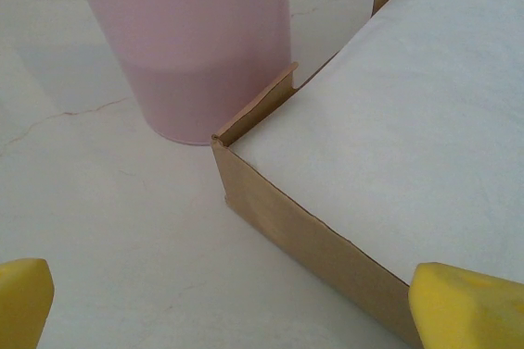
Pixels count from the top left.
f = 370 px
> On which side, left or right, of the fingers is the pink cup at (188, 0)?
Left!
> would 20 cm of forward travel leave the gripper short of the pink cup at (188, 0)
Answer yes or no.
no
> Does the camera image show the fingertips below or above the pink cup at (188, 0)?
Below
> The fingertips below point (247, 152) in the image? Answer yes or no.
Yes
